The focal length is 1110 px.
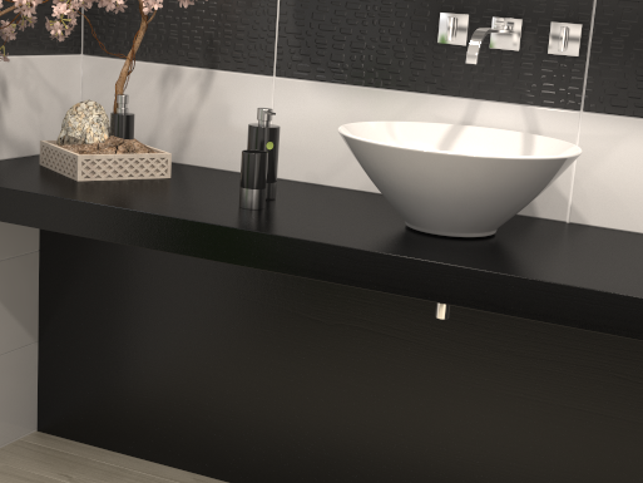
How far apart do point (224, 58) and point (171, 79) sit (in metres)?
0.19

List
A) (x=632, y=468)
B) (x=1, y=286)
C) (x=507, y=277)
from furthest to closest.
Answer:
(x=1, y=286) > (x=632, y=468) > (x=507, y=277)

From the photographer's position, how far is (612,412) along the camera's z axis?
2.62 m

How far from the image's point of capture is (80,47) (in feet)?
10.9

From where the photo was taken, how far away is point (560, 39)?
8.75ft

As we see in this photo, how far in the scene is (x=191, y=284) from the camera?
121 inches

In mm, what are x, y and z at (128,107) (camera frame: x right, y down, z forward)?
(-564, -392, 3294)

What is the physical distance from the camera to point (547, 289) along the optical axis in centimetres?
215

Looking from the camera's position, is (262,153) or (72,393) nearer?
(262,153)

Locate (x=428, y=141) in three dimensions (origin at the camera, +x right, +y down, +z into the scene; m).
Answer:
(0.27, -0.25, 2.77)

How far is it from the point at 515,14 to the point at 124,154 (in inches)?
41.7

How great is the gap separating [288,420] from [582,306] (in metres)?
1.13

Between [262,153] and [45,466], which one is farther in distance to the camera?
[45,466]

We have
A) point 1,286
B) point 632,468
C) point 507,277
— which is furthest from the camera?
point 1,286

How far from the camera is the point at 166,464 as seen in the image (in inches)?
127

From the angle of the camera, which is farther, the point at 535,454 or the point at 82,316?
the point at 82,316

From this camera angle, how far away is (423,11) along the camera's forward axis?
286 cm

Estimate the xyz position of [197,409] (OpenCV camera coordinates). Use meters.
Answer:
(-0.35, 0.47, 3.14)

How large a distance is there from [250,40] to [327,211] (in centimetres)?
65

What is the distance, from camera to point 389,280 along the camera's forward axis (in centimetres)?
230

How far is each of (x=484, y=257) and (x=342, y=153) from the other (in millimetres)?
806

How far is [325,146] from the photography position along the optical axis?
304 cm

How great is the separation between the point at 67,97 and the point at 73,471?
1.08 m
